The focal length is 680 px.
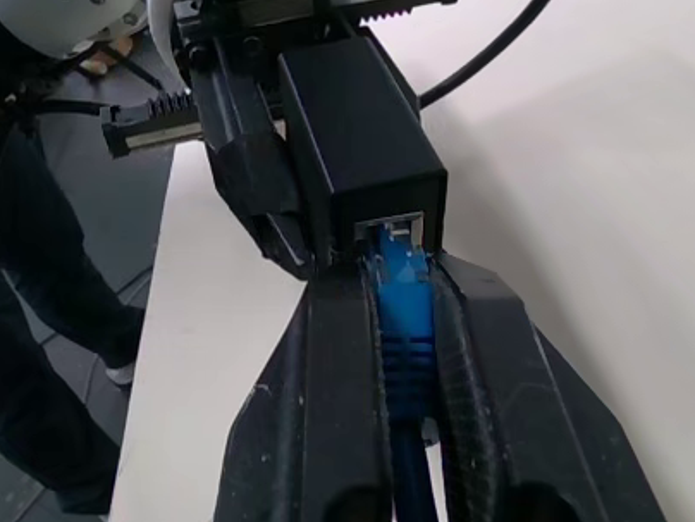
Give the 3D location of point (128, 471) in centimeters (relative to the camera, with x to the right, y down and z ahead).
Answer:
(-7.9, 7.6, 24.7)

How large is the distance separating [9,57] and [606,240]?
22.9cm

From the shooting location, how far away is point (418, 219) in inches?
4.24

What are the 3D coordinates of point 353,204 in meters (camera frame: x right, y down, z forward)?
(0.001, -0.009, 0.103)

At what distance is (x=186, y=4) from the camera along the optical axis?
0.158 metres

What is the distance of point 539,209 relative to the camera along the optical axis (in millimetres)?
248

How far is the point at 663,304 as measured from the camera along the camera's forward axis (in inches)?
8.05

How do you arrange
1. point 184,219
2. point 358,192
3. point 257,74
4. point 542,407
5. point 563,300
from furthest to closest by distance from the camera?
1. point 184,219
2. point 563,300
3. point 257,74
4. point 358,192
5. point 542,407

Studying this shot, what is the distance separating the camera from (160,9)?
0.169 metres

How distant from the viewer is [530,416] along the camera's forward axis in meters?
0.065

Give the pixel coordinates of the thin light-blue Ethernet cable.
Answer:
(405, 305)

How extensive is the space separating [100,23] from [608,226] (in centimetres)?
19.6

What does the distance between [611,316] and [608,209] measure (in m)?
0.045

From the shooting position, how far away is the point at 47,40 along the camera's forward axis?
0.809 ft

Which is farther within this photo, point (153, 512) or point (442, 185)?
point (153, 512)

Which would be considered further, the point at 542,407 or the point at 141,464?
the point at 141,464

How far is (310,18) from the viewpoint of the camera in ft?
0.525
